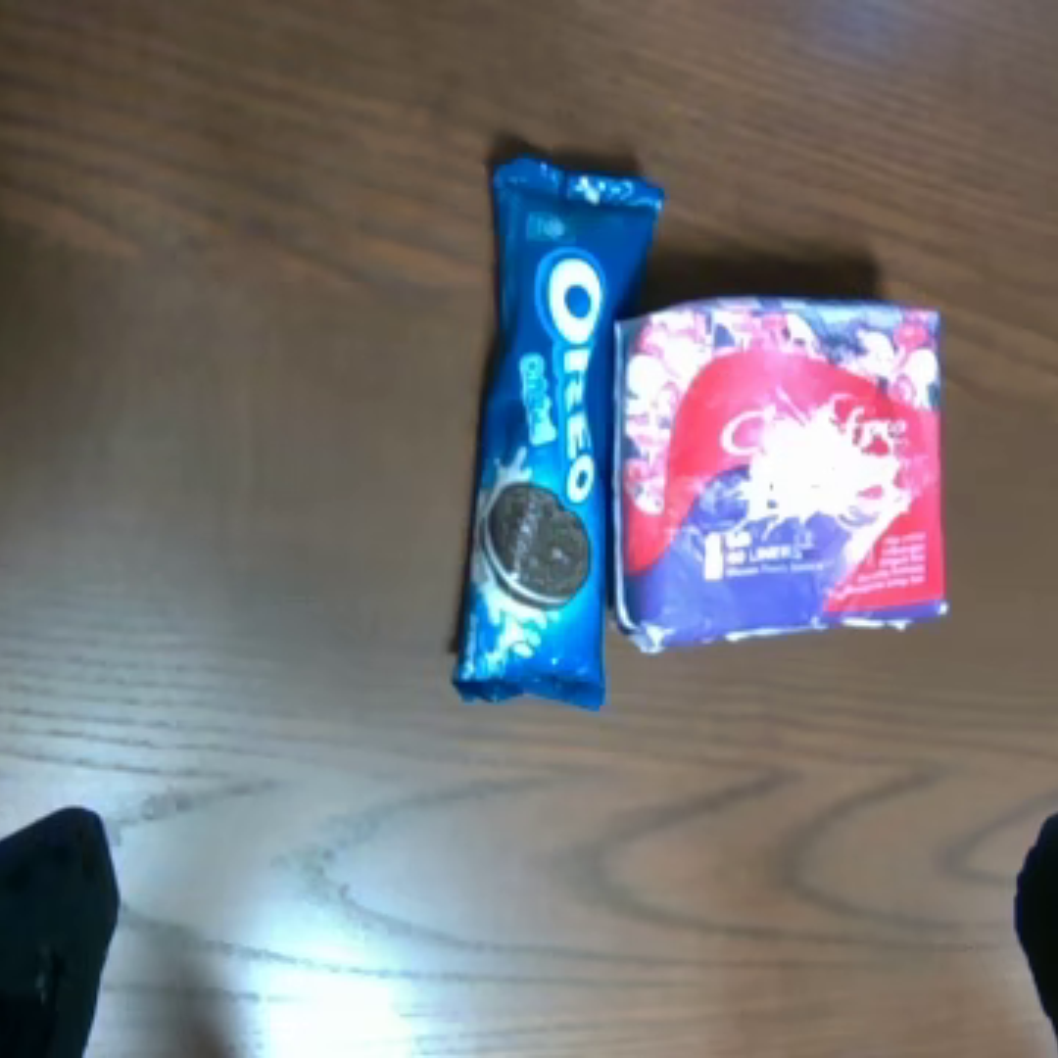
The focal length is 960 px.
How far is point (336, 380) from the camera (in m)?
0.343
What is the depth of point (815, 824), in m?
0.432
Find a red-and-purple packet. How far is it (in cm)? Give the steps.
Position in the image: (777, 392)
Opposite edges: (781, 301), (781, 633)
Size in pixels = 633 - 301 = 332 px
Physical size: about 12.0 cm
Depth = focal length * physical size / size in pixels = 960 * 12.0 / 332 = 34.7 cm
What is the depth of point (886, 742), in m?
0.440
